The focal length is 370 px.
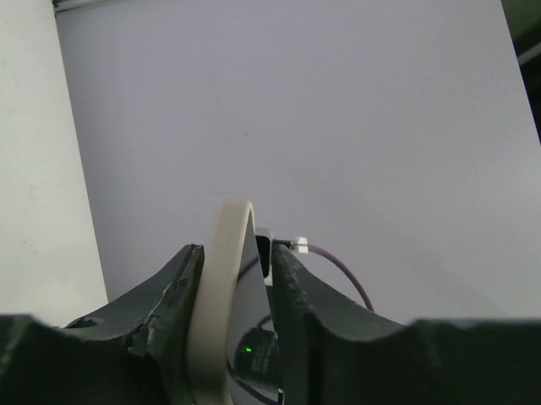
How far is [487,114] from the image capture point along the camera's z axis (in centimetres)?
78.7

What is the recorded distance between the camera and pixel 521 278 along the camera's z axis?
780mm

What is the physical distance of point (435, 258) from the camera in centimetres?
77.1

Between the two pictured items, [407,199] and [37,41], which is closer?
[37,41]

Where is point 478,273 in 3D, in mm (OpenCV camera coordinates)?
(422, 146, 775)

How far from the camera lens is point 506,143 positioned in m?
0.787

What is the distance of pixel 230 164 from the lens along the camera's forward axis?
750mm

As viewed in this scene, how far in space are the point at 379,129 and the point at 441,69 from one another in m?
0.181

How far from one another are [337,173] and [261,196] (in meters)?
0.162

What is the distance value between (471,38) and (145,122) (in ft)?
2.282

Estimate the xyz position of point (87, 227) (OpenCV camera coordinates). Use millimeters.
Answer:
(-348, 47, 669)

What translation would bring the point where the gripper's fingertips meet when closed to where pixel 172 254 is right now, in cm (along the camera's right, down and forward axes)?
(-18.7, 8.6, 58.8)

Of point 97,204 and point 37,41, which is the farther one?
point 97,204

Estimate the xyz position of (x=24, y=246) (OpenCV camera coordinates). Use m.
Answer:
(-0.332, 0.060, 0.467)

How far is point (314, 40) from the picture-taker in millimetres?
767

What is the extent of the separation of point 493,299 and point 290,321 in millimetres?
845

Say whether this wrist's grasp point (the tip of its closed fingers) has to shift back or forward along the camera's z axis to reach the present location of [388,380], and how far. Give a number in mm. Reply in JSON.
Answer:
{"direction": "back", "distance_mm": 112}

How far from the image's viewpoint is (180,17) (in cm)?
75.1

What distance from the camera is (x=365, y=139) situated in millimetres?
769

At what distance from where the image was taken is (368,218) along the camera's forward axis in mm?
764

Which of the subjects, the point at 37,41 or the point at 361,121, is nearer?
the point at 37,41

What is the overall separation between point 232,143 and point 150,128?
174 millimetres

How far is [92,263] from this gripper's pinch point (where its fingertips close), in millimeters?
610

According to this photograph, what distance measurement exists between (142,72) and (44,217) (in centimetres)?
37.2

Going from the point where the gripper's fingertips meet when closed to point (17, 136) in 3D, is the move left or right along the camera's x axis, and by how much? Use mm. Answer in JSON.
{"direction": "left", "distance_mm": 351}
